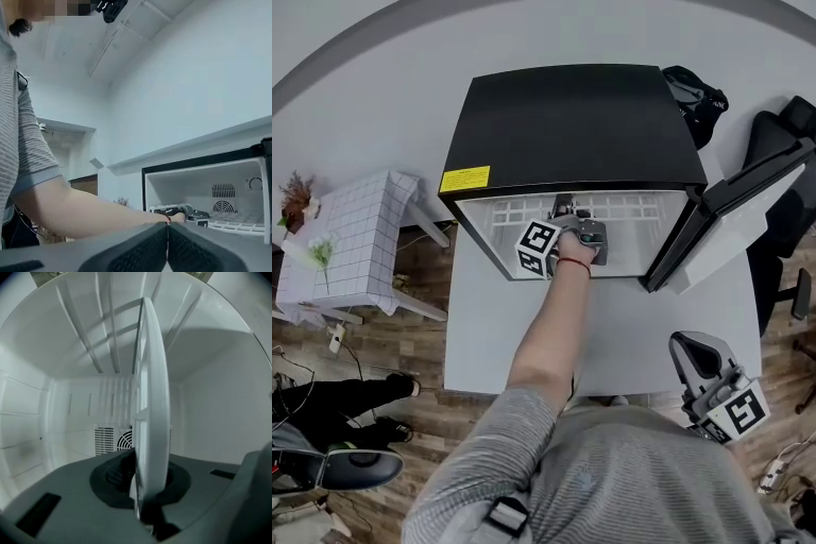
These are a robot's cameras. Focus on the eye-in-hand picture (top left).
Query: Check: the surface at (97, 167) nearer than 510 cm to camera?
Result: Yes
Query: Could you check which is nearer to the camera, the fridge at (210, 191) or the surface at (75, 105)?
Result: The fridge at (210, 191)
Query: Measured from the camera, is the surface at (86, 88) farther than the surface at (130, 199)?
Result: Yes
